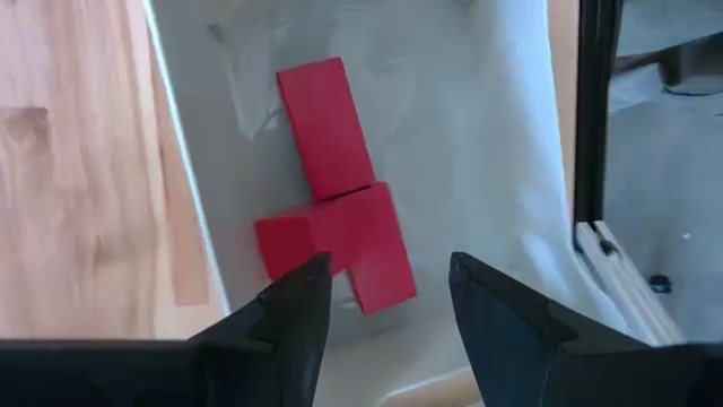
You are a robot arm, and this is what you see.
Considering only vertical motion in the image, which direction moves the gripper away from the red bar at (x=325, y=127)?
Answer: down
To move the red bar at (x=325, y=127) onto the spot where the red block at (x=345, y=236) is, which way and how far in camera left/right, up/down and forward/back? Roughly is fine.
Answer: right by 1 centimetre; down by 5 centimetres; forward by 0 centimetres
